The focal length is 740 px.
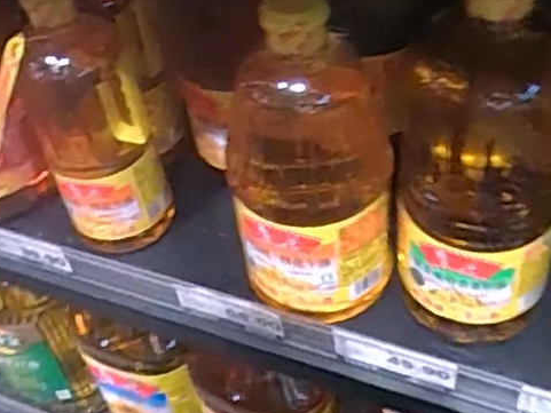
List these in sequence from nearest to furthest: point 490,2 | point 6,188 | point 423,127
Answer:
point 490,2 → point 423,127 → point 6,188

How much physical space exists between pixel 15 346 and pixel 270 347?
0.406 metres

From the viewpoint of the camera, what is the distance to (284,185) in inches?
22.64

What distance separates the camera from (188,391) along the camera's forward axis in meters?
0.848

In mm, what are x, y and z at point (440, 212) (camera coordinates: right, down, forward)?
(112, 4, 501)

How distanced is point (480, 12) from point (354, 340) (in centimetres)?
25.9

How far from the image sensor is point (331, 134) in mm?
509

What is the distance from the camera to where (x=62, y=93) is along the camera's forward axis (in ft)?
1.822

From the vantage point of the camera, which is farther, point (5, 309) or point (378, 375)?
point (5, 309)

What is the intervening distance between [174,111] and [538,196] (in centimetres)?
35.9

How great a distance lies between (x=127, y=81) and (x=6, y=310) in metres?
0.361

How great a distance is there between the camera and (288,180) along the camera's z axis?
0.572 m

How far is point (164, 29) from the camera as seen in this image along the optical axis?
648 mm

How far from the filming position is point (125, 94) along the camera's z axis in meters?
0.569

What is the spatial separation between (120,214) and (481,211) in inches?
11.87

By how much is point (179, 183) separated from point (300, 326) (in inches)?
8.77

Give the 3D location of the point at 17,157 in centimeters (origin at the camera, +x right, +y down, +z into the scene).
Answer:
(-22.5, -4.4, 66.3)

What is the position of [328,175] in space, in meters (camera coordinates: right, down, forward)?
(0.040, -0.023, 0.556)

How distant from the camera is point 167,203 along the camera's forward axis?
2.176 ft

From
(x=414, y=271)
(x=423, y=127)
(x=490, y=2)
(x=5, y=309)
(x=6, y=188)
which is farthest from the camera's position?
(x=5, y=309)

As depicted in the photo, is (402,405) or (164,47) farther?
(164,47)

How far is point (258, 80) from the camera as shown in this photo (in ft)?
1.576

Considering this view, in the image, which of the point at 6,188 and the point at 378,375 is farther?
the point at 6,188
